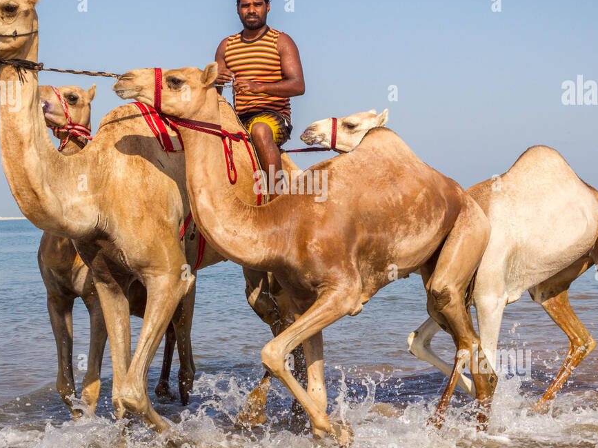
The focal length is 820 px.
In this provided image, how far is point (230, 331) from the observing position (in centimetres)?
1483

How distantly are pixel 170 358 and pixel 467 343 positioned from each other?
3778 mm

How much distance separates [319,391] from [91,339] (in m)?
2.04

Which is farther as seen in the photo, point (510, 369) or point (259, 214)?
point (510, 369)

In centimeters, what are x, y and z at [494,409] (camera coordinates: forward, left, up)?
(754, -180, -170)

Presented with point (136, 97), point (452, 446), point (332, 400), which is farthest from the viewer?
point (332, 400)

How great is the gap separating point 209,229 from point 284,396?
4.03 meters

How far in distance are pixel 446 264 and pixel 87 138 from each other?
10.6ft

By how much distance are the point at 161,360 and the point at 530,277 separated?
6508 millimetres

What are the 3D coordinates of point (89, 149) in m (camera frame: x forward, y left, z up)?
(6.07, 1.56, 0.56)

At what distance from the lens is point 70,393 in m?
7.17

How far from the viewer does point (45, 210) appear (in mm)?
5400

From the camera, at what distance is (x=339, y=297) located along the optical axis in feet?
18.2

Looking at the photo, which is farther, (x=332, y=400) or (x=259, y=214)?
(x=332, y=400)

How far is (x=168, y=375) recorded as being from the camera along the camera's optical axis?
928cm

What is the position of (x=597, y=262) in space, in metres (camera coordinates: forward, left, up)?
(8.04, -2.92, -0.38)

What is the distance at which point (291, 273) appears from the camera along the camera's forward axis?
5773 mm

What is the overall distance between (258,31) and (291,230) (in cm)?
231

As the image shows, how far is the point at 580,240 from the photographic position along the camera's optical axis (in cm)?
760

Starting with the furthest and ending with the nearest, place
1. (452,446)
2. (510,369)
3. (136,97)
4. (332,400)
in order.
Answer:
(510,369) → (332,400) → (452,446) → (136,97)

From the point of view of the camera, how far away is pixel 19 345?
13379mm

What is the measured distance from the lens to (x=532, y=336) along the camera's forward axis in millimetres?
13475

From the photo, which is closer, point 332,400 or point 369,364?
point 332,400
